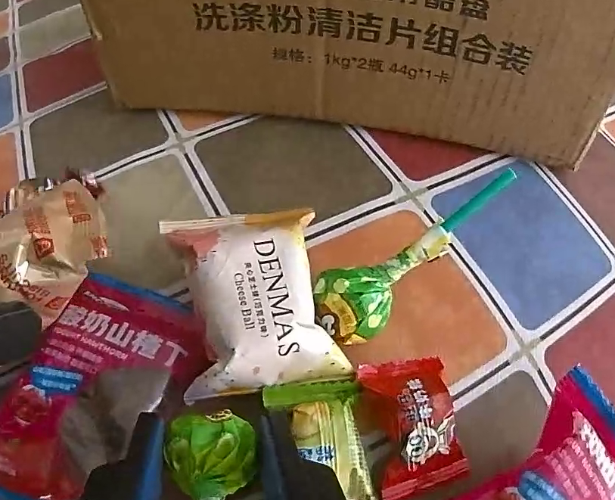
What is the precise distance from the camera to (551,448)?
0.110 metres

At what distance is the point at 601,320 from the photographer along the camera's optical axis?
15.9 cm

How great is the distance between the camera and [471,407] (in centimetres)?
13.8

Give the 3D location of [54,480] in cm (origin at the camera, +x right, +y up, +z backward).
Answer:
(-6.8, -6.4, -10.4)

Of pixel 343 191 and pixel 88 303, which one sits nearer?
pixel 88 303

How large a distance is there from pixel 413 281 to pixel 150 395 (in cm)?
9.7

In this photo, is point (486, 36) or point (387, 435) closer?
point (387, 435)

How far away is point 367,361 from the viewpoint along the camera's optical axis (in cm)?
14.6

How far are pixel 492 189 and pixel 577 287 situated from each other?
71 mm

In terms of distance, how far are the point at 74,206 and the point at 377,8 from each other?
0.126 metres

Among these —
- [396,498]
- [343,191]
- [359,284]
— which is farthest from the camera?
[343,191]

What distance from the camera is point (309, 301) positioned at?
0.425 feet

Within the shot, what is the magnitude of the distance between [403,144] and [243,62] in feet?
0.258

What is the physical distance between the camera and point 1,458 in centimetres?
10.4

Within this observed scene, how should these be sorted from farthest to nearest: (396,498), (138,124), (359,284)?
(138,124) → (359,284) → (396,498)

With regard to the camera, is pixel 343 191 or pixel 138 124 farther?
pixel 138 124

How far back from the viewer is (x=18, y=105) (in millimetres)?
230

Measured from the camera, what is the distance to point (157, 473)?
9.1 centimetres

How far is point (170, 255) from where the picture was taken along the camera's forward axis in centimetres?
16.7

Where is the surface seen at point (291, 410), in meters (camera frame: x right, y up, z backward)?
(-0.003, -0.044, -0.123)

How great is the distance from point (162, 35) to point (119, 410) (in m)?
0.149

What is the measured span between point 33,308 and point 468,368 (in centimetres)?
13.7

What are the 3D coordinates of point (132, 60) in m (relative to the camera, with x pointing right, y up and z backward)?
(-0.074, 0.087, -0.187)
